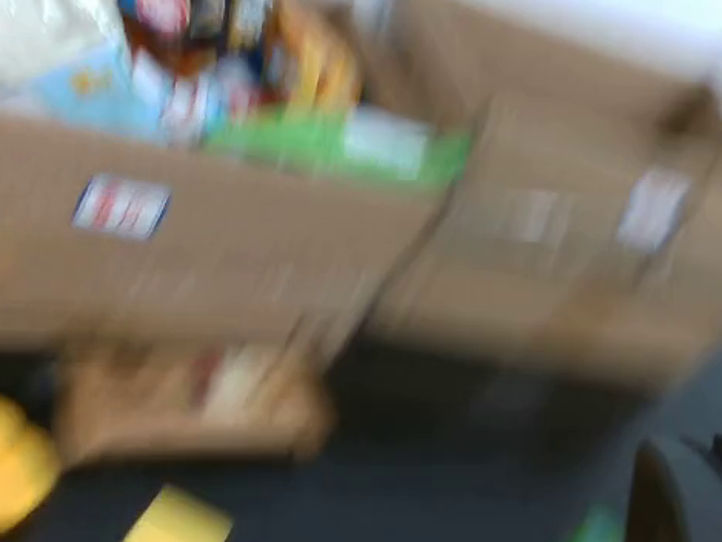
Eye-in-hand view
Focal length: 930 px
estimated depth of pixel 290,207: 15.7 inches
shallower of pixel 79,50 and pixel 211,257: pixel 79,50
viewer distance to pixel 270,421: 17.0 inches
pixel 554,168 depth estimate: 17.0 inches
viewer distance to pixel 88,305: 16.1 inches
